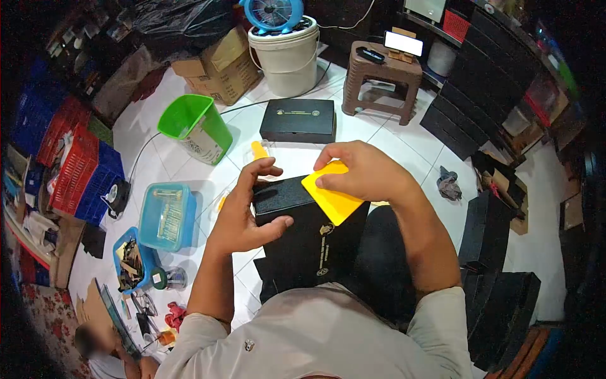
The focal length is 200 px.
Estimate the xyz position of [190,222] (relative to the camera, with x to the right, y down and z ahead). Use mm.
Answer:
(-440, 110, 693)

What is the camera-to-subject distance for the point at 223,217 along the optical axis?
0.276 meters

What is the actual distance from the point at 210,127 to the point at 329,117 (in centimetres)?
48.3

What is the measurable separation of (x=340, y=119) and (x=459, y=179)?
631 mm

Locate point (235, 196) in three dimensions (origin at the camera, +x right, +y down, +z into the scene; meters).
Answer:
(-0.092, 0.002, 0.269)

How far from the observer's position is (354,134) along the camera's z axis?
79.1 centimetres

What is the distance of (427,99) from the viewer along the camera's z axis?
0.825 m

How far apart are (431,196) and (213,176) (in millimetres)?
933

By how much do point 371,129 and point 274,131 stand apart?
1.397 feet

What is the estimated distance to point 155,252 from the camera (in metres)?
0.698

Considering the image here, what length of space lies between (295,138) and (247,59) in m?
0.512

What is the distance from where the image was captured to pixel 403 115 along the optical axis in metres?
0.754

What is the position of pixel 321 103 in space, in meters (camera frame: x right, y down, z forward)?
(0.094, -0.398, 0.775)

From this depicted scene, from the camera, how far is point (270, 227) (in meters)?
0.272

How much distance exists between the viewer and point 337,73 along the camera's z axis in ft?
3.117

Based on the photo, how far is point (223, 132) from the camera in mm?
765

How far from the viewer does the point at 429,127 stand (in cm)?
73.3
